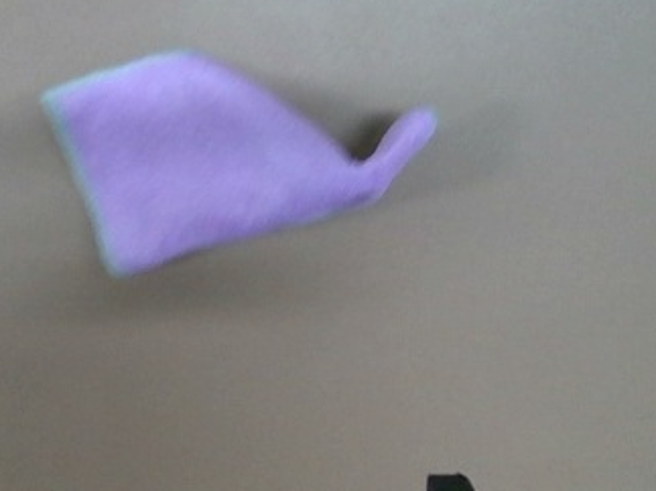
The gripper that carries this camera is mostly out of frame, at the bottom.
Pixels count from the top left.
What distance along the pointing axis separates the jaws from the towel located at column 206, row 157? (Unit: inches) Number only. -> 12.1
